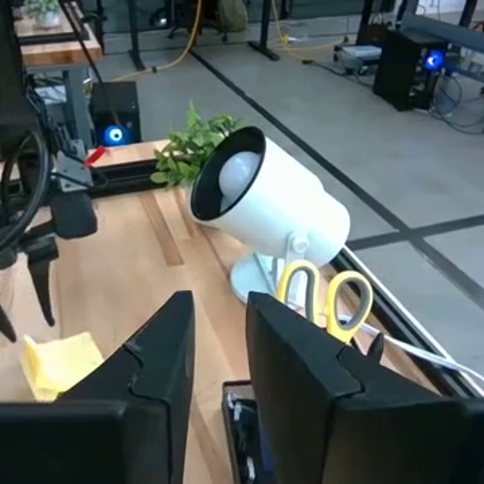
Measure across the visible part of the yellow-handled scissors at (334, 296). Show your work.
True span ≈ 7.6 cm
Edge pixels: (288, 265), (366, 318)
Span in the image = √((366 - 288)² + (318 - 265)²) = 94 px
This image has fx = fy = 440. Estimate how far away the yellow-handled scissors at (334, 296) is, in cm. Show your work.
Depth = focal length · true span / span in the image = 440 · 7.6 / 94 = 35.6 cm
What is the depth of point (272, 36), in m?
4.873
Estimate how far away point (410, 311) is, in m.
1.657
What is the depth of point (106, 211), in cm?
68.8
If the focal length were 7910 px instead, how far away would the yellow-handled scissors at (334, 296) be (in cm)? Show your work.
Depth = focal length · true span / span in the image = 7910 · 7.6 / 94 = 639.5 cm
